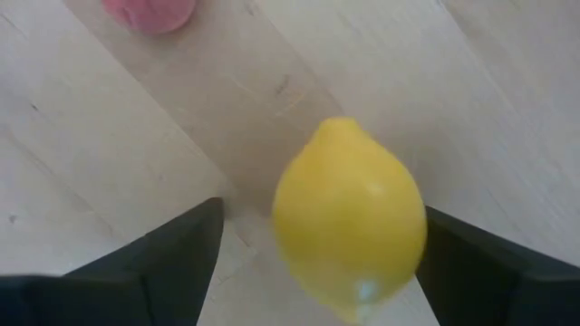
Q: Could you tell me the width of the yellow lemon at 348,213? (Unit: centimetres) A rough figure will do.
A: 5 centimetres, roughly.
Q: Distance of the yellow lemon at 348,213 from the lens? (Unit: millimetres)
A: 72 millimetres.
